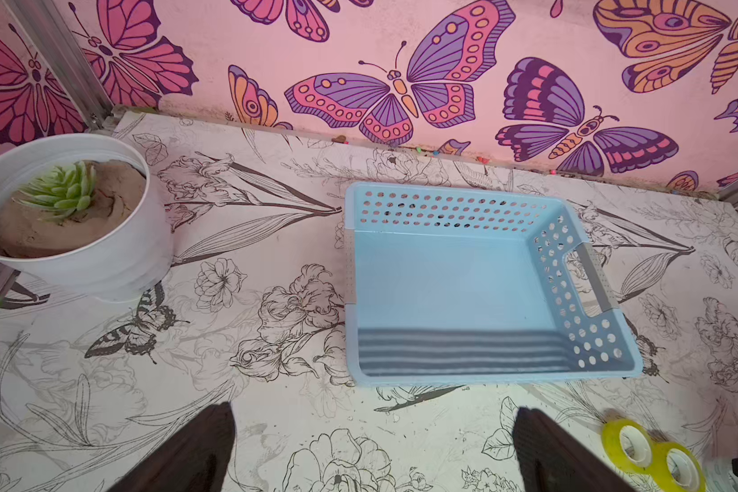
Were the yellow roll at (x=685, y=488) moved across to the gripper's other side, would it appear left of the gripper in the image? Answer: Yes.
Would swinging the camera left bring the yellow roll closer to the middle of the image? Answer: No.
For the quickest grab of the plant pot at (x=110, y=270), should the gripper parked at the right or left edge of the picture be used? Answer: Left.
